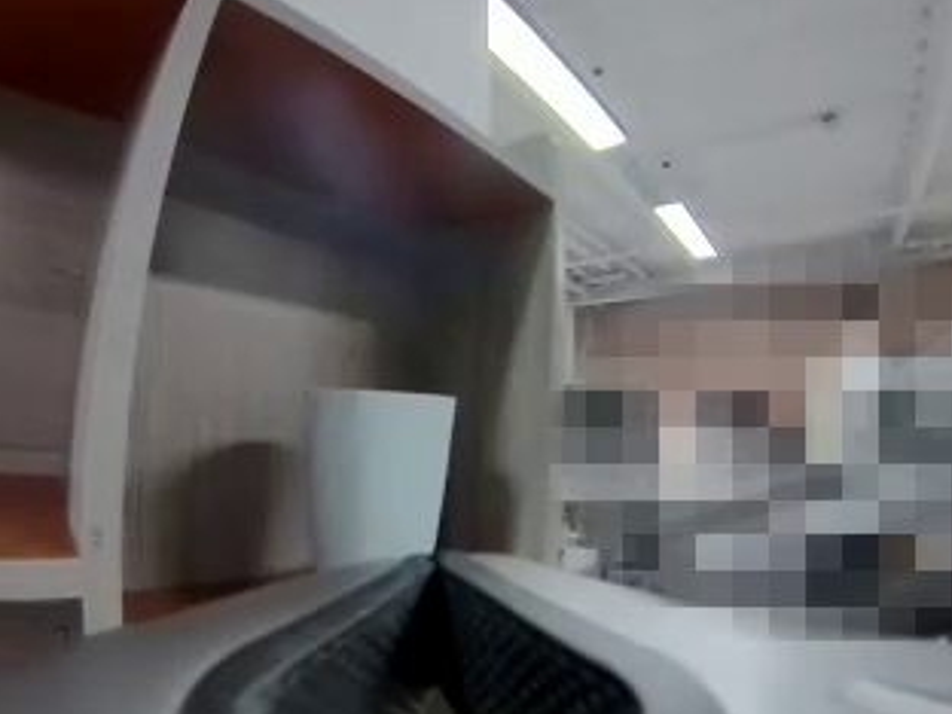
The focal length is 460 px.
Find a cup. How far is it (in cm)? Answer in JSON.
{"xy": [382, 474], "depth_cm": 20.8}
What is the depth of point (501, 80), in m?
2.33
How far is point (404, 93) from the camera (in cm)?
21.6
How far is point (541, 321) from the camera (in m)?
0.31
